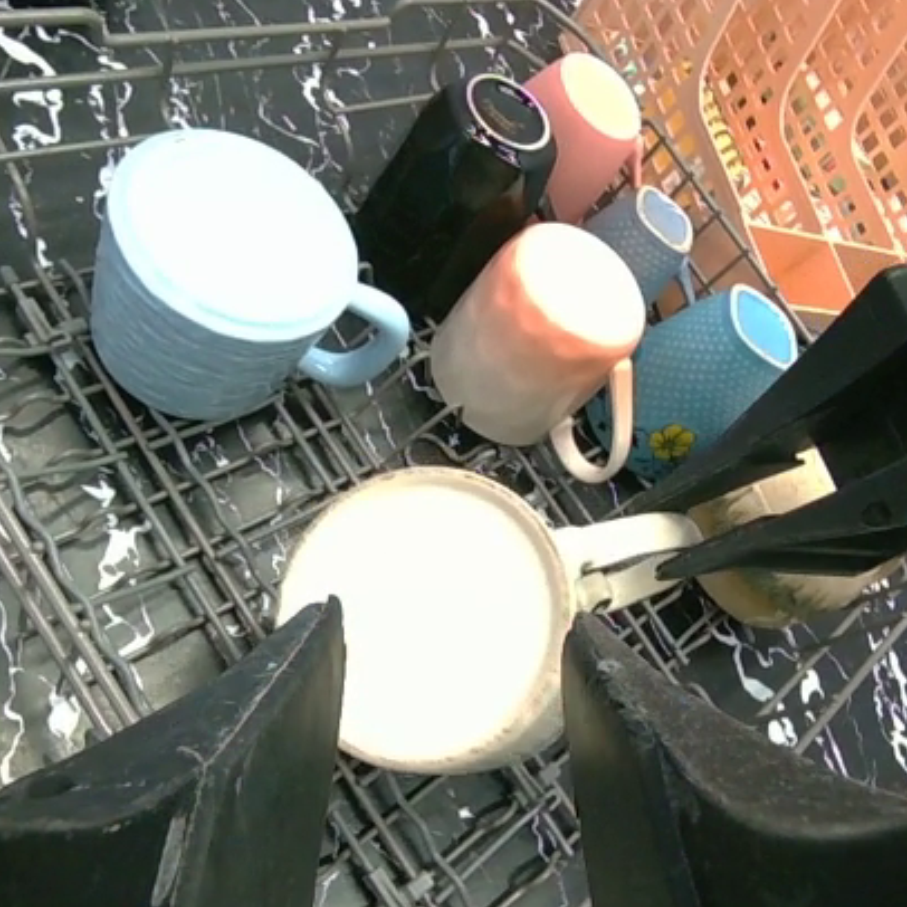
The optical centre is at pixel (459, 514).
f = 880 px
Query: Provide the 3D position vector of the cup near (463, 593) in the camera's frame, axes x right, y up, z backward, in centimeters.
Result: (0.1, -2.5, -28.5)
